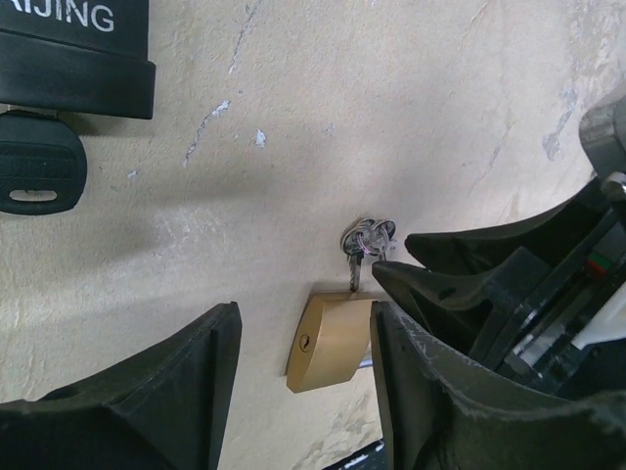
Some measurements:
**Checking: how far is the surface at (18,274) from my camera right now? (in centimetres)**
about 14.4 cm

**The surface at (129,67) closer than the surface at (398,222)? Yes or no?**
yes

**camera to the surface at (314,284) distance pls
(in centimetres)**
about 22.9 cm

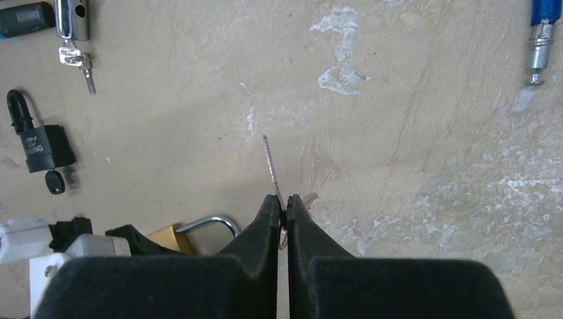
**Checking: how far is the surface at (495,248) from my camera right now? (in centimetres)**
about 21.0 cm

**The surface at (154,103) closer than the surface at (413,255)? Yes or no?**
no

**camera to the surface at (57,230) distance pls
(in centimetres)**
about 15.4 cm

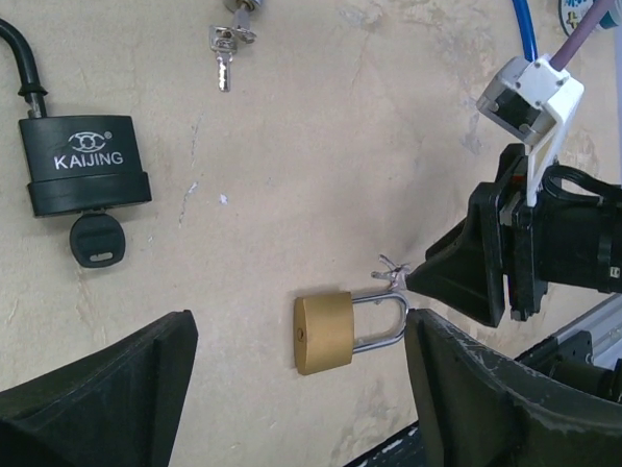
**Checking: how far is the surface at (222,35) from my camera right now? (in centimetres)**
about 29.3 cm

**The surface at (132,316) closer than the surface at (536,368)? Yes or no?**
yes

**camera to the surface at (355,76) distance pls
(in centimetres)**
about 35.8 cm

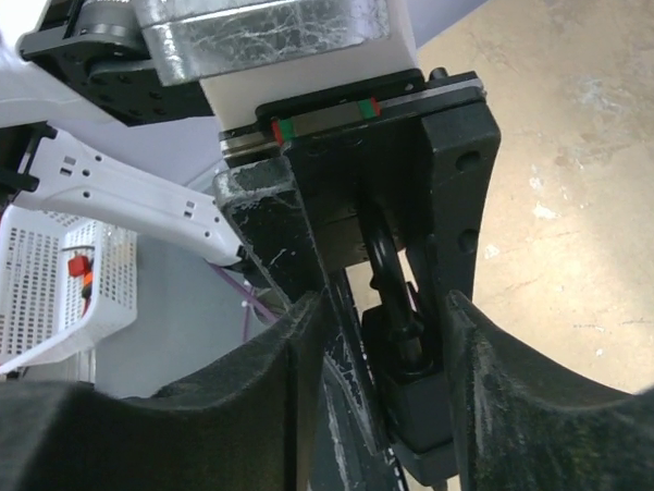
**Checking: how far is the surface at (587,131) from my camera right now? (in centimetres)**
about 48.5 cm

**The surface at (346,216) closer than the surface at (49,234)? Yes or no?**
yes

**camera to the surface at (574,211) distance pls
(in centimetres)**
about 46.5 cm

